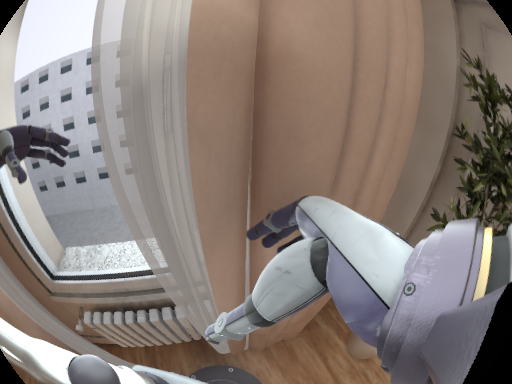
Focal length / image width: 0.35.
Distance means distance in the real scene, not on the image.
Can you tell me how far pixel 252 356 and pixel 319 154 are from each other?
4.272 feet

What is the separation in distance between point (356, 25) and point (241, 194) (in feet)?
1.054

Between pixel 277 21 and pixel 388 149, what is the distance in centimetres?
30.7

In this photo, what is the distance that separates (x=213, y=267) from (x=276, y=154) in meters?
0.200

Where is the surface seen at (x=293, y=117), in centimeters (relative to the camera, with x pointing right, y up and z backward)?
(4.8, 9.4, -21.3)

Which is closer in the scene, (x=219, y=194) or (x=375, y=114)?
(x=219, y=194)

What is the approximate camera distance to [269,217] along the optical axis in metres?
0.176

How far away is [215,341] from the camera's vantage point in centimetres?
10.8

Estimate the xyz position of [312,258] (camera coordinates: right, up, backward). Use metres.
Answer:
(0.025, -0.030, -0.075)

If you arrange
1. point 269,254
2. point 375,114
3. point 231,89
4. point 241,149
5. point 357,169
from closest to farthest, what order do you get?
point 231,89, point 241,149, point 375,114, point 357,169, point 269,254

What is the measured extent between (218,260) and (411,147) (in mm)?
1165

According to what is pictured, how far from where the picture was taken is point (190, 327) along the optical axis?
0.640m

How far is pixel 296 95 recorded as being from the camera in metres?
0.198

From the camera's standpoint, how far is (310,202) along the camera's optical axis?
0.114 metres

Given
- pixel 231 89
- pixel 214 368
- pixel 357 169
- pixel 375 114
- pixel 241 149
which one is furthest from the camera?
pixel 214 368

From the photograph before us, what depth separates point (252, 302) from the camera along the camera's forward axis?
0.297 ft

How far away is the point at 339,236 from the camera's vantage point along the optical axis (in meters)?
0.070

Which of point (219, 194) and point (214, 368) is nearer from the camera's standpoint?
point (219, 194)

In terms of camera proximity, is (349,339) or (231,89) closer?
(231,89)

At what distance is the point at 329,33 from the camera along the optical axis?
0.155 meters

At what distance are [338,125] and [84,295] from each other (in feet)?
3.428

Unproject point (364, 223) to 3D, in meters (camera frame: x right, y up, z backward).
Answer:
(0.047, -0.014, -0.068)

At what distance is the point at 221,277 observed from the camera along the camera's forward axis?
29.1 centimetres
